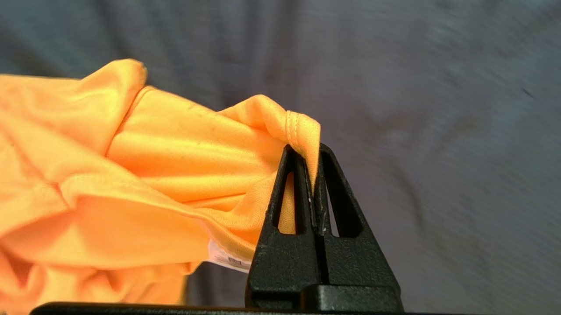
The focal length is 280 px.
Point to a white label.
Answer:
(226, 258)

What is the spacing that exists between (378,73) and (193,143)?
0.168m

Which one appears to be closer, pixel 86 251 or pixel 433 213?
pixel 86 251

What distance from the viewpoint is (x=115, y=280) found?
0.196 meters

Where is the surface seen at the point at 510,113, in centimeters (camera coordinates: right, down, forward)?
(21.2, -4.3, 26.0)

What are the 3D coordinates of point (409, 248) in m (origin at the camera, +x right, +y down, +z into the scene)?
(0.119, 0.083, 0.264)

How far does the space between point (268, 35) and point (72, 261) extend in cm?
21.6

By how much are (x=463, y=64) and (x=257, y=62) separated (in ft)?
0.613

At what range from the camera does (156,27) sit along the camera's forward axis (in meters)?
0.223

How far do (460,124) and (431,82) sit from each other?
0.047 meters

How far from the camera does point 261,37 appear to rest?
234 millimetres

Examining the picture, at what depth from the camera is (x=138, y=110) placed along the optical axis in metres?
0.202

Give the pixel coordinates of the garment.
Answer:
[303,131]

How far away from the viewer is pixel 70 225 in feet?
0.588

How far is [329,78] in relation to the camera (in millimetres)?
242

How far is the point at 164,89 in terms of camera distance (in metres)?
0.228

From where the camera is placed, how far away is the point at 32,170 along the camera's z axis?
7.11 inches

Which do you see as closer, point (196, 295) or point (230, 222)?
point (230, 222)
